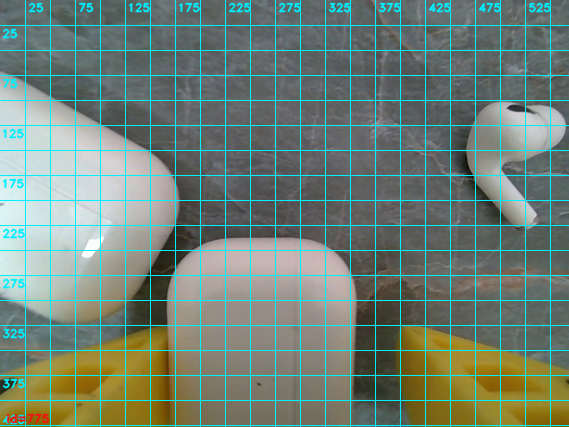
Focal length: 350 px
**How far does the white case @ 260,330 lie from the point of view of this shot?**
7.4cm

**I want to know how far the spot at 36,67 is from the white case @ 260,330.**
8.6cm

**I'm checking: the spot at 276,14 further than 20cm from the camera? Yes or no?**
no

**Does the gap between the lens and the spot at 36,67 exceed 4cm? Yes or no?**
yes

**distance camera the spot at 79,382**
7.2cm

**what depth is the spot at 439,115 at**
9.2cm

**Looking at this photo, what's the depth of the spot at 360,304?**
9.6cm

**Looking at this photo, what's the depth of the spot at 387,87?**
9.1cm

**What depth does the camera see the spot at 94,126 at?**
7.8cm

